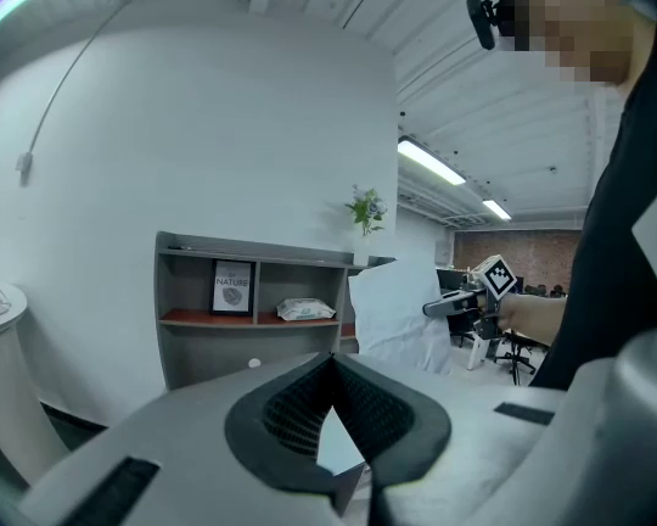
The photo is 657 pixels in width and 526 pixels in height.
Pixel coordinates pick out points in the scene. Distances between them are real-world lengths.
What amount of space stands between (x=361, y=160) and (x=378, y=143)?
178 mm

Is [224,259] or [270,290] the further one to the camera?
[270,290]

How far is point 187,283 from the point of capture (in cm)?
56.7

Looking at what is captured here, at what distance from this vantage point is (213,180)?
574mm

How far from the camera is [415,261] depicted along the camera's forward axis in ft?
1.276

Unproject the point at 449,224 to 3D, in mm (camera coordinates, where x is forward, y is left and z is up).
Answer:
(4332, -3230, 1033)

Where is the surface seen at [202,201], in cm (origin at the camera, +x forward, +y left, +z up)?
(56.5, 44.7, 21.8)

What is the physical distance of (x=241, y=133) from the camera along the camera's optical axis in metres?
0.595

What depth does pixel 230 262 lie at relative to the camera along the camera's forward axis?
620mm

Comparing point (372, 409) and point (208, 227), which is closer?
point (372, 409)

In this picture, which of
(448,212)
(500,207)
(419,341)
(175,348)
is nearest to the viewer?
(419,341)

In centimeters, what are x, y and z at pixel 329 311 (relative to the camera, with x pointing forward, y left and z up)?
(68.7, -0.2, -18.4)

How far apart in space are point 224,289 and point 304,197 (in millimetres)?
465

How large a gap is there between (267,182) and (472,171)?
3.269m

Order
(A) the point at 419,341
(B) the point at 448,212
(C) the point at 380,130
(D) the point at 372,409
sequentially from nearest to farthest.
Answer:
(D) the point at 372,409 < (A) the point at 419,341 < (C) the point at 380,130 < (B) the point at 448,212

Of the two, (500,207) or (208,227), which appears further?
(500,207)

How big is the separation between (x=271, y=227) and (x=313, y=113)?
563 millimetres

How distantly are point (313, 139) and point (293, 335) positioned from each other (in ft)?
2.800

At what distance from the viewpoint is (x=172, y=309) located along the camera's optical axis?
52.8 centimetres

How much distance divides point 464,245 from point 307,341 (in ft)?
17.888

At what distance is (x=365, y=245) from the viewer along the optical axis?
77.0 centimetres

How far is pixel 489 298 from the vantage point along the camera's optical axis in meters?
0.279

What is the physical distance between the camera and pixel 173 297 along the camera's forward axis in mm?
544
